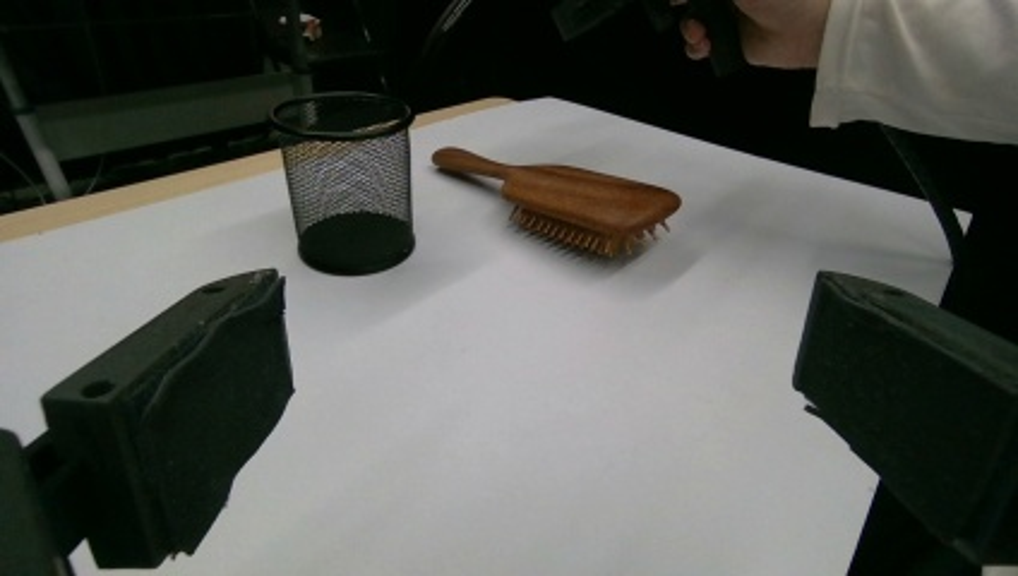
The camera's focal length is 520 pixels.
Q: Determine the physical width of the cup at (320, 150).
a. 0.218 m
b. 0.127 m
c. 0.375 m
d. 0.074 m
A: d
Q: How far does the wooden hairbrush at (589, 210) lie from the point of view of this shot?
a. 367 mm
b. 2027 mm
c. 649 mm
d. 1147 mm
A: a
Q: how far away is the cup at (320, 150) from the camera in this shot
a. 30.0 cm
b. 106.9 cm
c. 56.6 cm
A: a
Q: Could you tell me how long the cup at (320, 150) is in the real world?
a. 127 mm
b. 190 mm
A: a
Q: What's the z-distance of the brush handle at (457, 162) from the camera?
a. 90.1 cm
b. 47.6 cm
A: b
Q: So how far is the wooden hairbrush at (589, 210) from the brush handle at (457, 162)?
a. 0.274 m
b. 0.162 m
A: b
